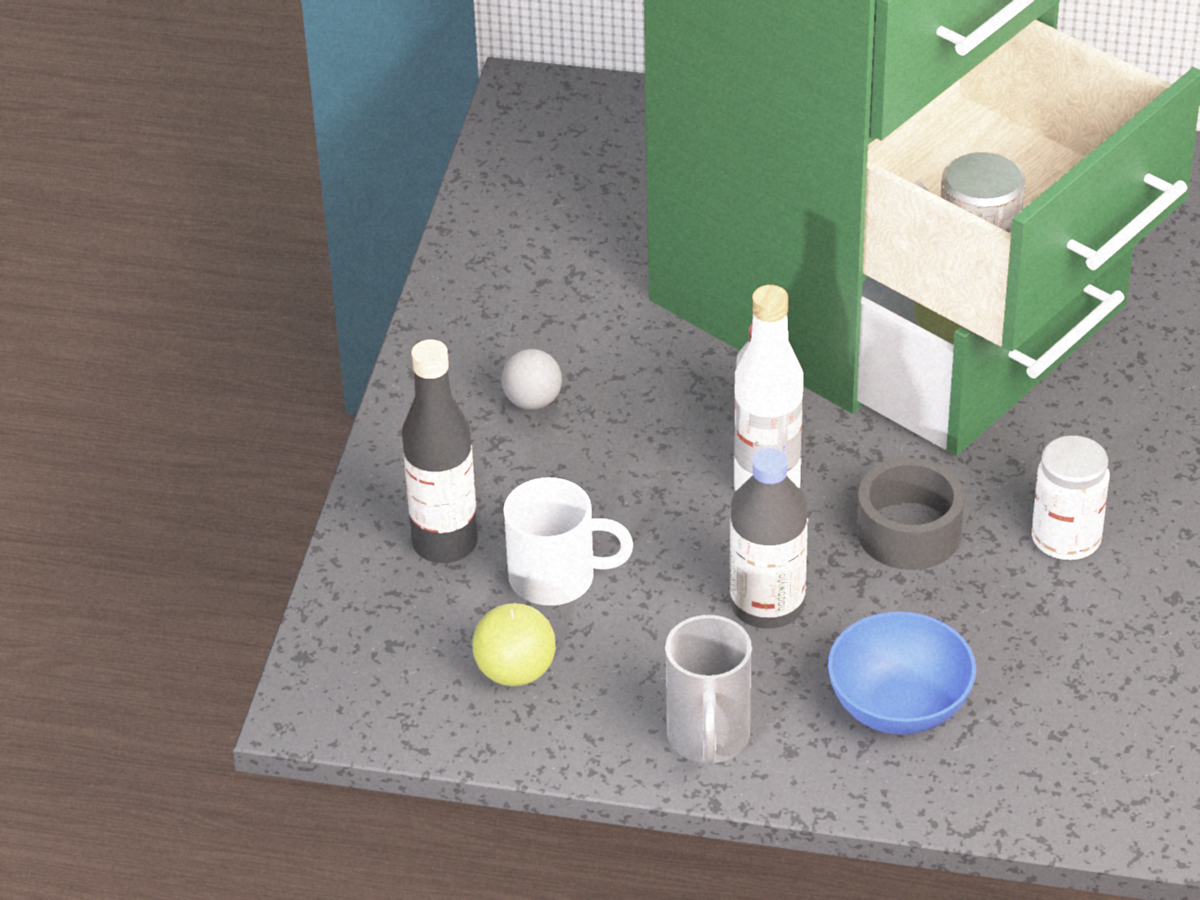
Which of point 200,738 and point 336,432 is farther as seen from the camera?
point 336,432

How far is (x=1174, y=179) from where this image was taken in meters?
2.961

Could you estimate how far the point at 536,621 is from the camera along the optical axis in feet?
9.147

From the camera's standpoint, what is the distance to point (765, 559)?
279.7cm

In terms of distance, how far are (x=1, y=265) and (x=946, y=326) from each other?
1865 mm

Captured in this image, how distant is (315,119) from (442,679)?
4.178 ft

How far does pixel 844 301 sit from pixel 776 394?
14.7cm

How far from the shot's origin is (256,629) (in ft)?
13.132

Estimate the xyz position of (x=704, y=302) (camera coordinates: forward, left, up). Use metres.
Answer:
(3.114, -0.100, 0.142)

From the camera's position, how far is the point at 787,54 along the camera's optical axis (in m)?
2.829

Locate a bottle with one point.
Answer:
(438, 463)

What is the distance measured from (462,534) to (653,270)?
384 mm

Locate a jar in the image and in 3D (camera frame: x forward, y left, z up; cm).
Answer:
(1070, 497), at (284.9, -41.3, -4.2)

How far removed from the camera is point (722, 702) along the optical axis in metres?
2.698

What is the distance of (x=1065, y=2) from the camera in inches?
128.57

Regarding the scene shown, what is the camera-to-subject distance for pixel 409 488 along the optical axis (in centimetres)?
288.1

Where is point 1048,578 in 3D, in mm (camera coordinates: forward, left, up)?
(2894, -400, -115)

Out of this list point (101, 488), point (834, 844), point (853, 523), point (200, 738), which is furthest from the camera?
point (101, 488)

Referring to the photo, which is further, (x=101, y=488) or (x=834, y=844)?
(x=101, y=488)
